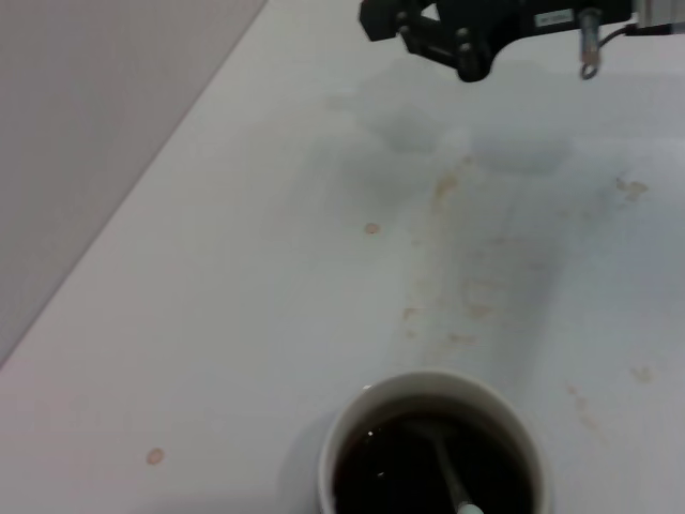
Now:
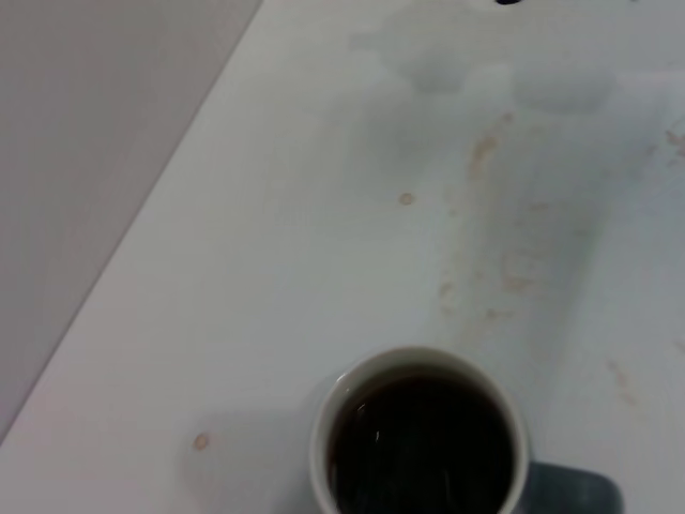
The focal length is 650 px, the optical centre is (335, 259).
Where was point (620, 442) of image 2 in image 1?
[578, 463]
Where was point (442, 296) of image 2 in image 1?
[406, 320]
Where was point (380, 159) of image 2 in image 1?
[348, 192]
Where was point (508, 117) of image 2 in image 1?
[470, 160]
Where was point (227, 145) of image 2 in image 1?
[197, 174]
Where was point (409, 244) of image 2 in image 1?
[374, 271]
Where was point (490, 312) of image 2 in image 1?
[452, 336]
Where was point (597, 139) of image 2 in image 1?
[552, 183]
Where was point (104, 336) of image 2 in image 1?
[57, 353]
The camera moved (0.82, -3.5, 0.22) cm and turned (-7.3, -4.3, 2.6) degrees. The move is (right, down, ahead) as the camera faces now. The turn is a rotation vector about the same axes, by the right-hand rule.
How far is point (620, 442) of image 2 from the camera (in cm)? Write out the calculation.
In image 1: (578, 463)
Lens distortion: small
Corrected for the turn = (578, 463) rotated by (7.3, 4.3, -2.6) degrees = (634, 368)
Shift in y = 368 - 442 = -74 px
Pixels from centre = 368 - 259 = 109 px
Depth = (focal length * move down - pixels from centre * move ahead) / shift = (650 * (-3.5) - 109 * 0.22) / (-74) = (-2275 - 23.98) / (-74) = -2298.98 / (-74) = 31.1 cm
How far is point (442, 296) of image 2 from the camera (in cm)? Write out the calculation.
In image 1: (406, 320)
Lens distortion: small
Corrected for the turn = (406, 320) rotated by (7.3, 4.3, -2.6) degrees = (456, 233)
Shift in y = 233 - 296 = -63 px
Pixels from centre = 233 - 259 = -26 px
Depth = (focal length * move down - pixels from centre * move ahead) / shift = (650 * (-3.5) - (-26) * 0.22) / (-63) = (-2275 - (-5.72)) / (-63) = -2269.28 / (-63) = 36.0 cm
